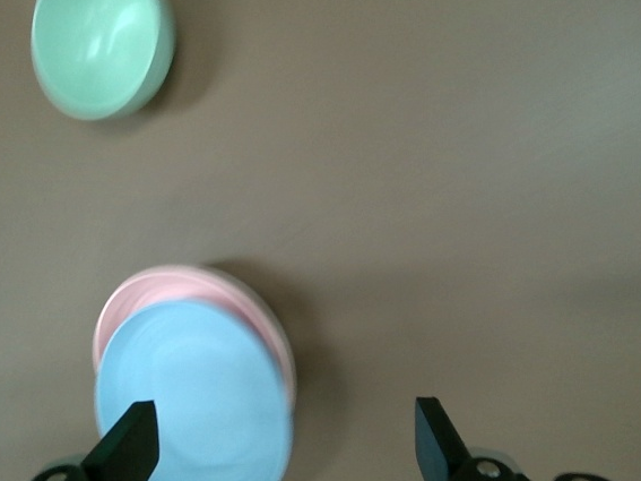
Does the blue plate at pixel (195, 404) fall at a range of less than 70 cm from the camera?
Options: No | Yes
Yes
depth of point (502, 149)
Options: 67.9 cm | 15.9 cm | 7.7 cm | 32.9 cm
32.9 cm
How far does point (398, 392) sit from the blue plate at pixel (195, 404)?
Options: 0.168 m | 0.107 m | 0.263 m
0.168 m
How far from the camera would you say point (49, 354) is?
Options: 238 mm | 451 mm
451 mm
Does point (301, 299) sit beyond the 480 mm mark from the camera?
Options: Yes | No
No
